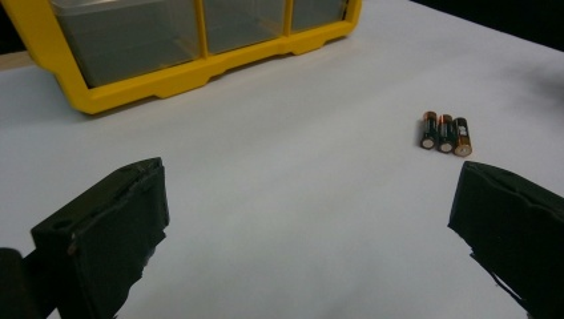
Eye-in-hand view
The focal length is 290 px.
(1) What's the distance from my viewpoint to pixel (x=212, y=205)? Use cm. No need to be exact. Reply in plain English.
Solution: Looking through the camera, pixel (x=212, y=205) is about 21 centimetres away.
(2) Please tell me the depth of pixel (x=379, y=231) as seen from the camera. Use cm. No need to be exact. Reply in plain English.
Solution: Measured from the camera, pixel (x=379, y=231) is 21 centimetres away.
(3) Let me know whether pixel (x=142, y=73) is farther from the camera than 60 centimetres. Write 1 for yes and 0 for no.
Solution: 0
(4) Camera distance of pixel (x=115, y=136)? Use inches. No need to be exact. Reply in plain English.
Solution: The camera is separated from pixel (x=115, y=136) by 10 inches.
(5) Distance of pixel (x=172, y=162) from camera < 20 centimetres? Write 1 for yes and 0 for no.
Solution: 0
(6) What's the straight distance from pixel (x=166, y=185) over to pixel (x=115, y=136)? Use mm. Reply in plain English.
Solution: The direct distance between pixel (x=166, y=185) and pixel (x=115, y=136) works out to 82 millimetres.
